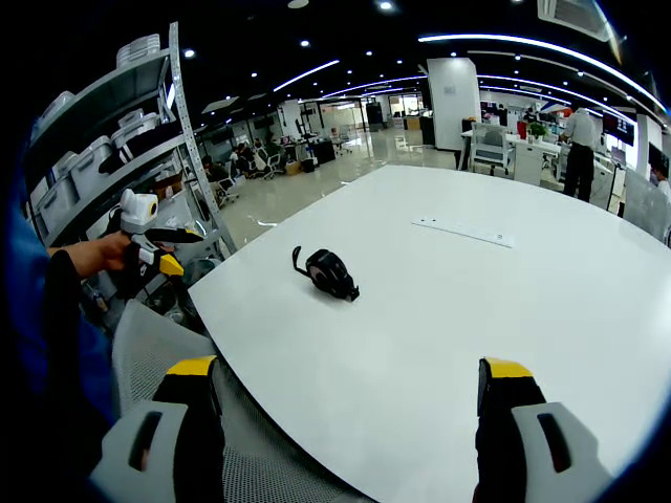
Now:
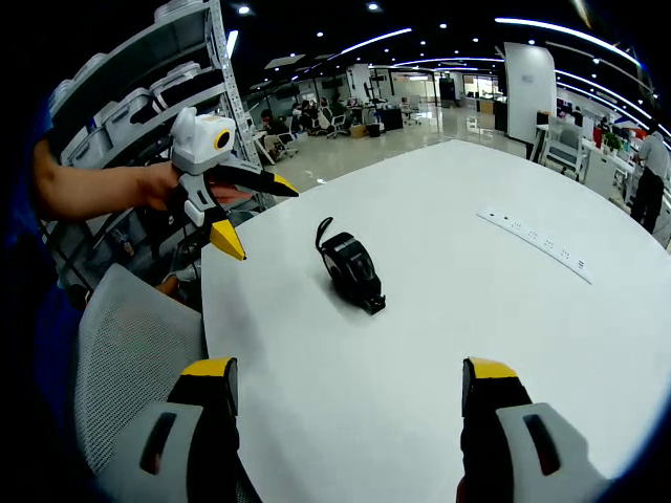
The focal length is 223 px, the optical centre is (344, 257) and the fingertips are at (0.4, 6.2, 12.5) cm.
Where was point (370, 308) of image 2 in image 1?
[349, 297]
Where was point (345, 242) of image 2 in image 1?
[324, 255]
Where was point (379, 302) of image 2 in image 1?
[354, 291]
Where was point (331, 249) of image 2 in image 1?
[315, 261]
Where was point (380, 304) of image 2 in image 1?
[355, 293]
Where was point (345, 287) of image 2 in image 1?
[328, 286]
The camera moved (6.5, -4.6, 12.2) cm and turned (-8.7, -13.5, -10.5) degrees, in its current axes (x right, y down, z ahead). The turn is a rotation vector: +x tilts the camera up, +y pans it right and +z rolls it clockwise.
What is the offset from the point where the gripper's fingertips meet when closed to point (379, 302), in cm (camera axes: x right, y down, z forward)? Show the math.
Same point in image 1: (354, 291)
Lens distortion: small
Corrected for the turn = (354, 291) rotated by (8.7, 13.5, 10.5) degrees = (404, 264)
Shift in y = 264 - 302 = -38 px
Pixels from centre = 264 - 257 = 7 px
Depth = (focal length * move down - pixels from centre * move ahead) / shift = (223 * (-4.6) - 7 * 12.2) / (-38) = (-1025.8 - 85.4) / (-38) = -1111.2 / (-38) = 29.2 cm
Right of the camera ~ 4.7 cm
Down from the camera ~ 6.0 cm
From the fingertips = (right, down, depth) - fingertips = (4.7, 6.0, 29.2) - (0.4, 6.2, 12.5) = (4.3, -0.2, 16.7) cm
Between the fingers? no
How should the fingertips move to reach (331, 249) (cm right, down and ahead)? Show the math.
Same point in image 1: (315, 261)
Lens distortion: small
Corrected for the turn = (315, 261) rotated by (8.7, 13.5, 10.5) degrees = (370, 226)
Shift in x = 370 - 331 = 39 px
Pixels from centre = 370 - 344 = 26 px
Depth = (focal length * move right - pixels from centre * move ahead) / shift = (223 * 6.5 - 26 * 12.2) / 39 = (1449.5 - 317.2) / 39 = 1132.3 / 39 = 29.0 cm
Right of the camera = (x - centre x) * depth / focal length = (331 - 344) * 29.0 / 223 = -1.7 cm
Down from the camera = (y - centre y) * depth / focal length = (249 - 257) * 29.0 / 223 = -1.0 cm
From the fingertips = (right, down, depth) - fingertips = (-1.7, -1.0, 29.0) - (0.4, 6.2, 12.5) = (-2.1, -7.2, 16.5) cm
Between the fingers? no
